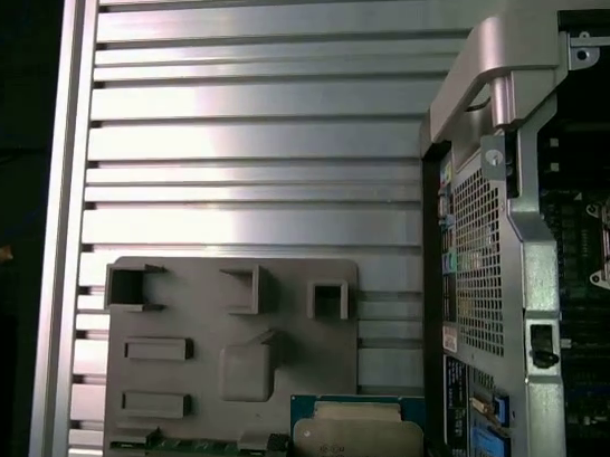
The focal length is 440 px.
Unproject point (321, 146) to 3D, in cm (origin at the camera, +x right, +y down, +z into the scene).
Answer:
(1.4, -7.3, 40.3)

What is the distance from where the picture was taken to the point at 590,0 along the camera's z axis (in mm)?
411

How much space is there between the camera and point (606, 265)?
0.349 m

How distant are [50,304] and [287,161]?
0.255m

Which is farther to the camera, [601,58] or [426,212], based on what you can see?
[426,212]

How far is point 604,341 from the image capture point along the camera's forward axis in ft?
1.125

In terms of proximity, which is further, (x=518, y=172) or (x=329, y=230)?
(x=329, y=230)

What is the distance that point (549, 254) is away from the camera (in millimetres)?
211

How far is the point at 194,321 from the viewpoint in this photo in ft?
1.245

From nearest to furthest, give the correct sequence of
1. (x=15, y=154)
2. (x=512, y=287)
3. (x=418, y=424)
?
(x=418, y=424) → (x=512, y=287) → (x=15, y=154)

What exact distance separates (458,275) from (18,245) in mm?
1382

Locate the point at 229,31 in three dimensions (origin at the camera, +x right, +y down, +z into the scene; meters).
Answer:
(-0.072, -0.187, 0.425)

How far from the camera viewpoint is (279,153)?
0.405 meters

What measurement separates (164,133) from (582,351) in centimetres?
40.0

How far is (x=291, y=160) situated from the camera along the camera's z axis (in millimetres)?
403

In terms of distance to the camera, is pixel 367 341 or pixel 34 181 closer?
pixel 367 341

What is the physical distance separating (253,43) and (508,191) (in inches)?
11.43

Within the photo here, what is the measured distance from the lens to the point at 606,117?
0.349 metres

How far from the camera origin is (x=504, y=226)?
0.762 ft

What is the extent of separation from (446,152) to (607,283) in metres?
0.162

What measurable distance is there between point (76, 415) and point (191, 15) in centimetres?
38.9

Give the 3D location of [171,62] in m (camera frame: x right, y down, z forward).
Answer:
(-0.128, -0.160, 0.425)

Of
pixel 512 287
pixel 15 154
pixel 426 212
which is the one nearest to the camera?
pixel 512 287
